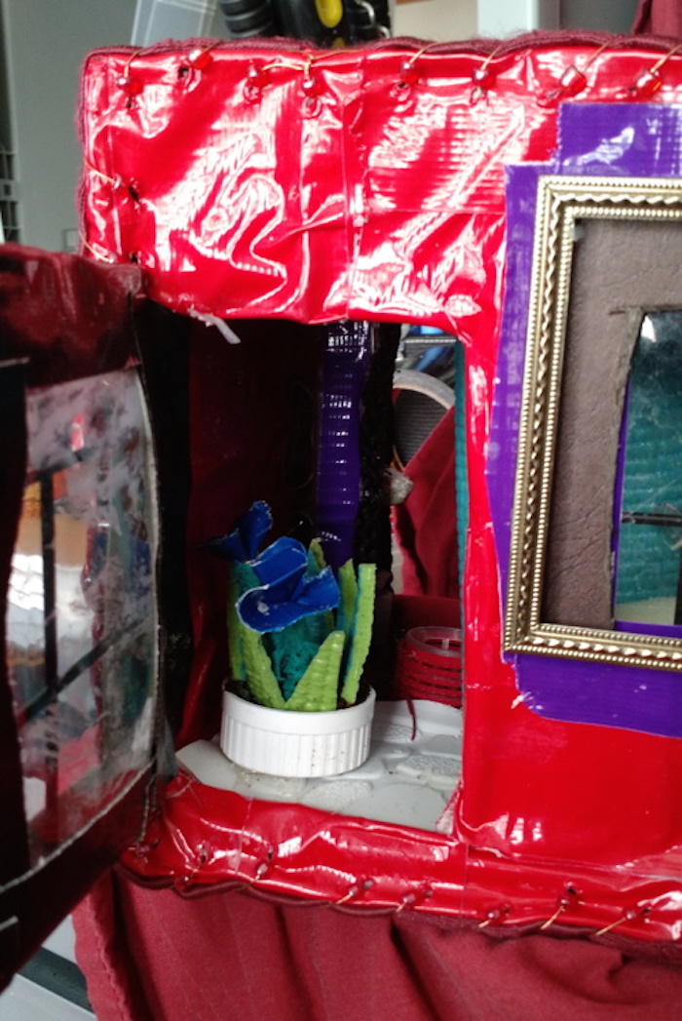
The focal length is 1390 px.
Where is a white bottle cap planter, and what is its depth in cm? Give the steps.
Pixel: (295, 737)
Opposite edges: (220, 735), (369, 739)
Size in the image = sqrt((369 - 220)^2 + (739 - 735)^2) = 149 px
Real size ≈ 2.9 cm
Depth = focal length * real size / size in the image = 1390 * 2.9 / 149 = 27.1 cm
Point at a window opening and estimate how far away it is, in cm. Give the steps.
Pixel: (84, 604)
Opposite edges: (71, 837), (92, 378)
Size in the image = sqrt((92 - 71)^2 + (837 - 378)^2) = 459 px
Real size ≈ 7.4 cm
Depth = focal length * real size / size in the image = 1390 * 7.4 / 459 = 22.4 cm
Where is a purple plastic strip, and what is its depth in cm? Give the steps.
Pixel: (342, 437)
Opposite edges: (333, 566), (348, 321)
Size in the image = sqrt((348 - 333)^2 + (566 - 321)^2) = 245 px
Real size ≈ 5.5 cm
Depth = focal length * real size / size in the image = 1390 * 5.5 / 245 = 31.2 cm
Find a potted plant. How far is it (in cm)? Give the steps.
Pixel: (294, 653)
Opposite edges: (266, 504), (309, 776)
Size in the image = sqrt((309 - 266)^2 + (776 - 504)^2) = 275 px
Real size ≈ 5.3 cm
Depth = focal length * real size / size in the image = 1390 * 5.3 / 275 = 26.8 cm
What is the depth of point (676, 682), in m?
0.232
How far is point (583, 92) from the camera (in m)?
0.223
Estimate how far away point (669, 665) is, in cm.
23.1
